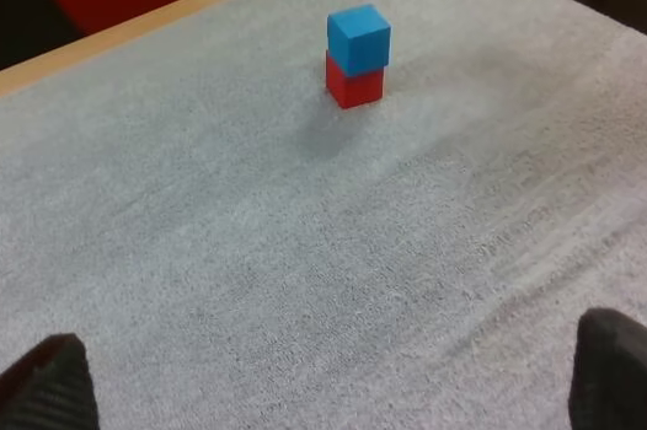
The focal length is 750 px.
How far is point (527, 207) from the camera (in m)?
0.561
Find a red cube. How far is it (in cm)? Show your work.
Pixel: (356, 91)
Edge pixels: (325, 77), (382, 94)
Span in the image = √((382 − 325)² + (94 − 77)²) = 59 px
Real span ≈ 5.2 cm
Distance from the camera = focal length × real span / span in the image = 750 × 5.2 / 59 = 66.1 cm
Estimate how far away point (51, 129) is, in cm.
64.7
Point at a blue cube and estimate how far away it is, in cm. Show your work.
Pixel: (358, 31)
Edge pixels: (352, 9), (367, 71)
Span in the image = √((367 − 352)² + (71 − 9)²) = 64 px
Real span ≈ 5.3 cm
Distance from the camera = focal length × real span / span in the image = 750 × 5.3 / 64 = 62.1 cm
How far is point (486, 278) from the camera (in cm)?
51.3
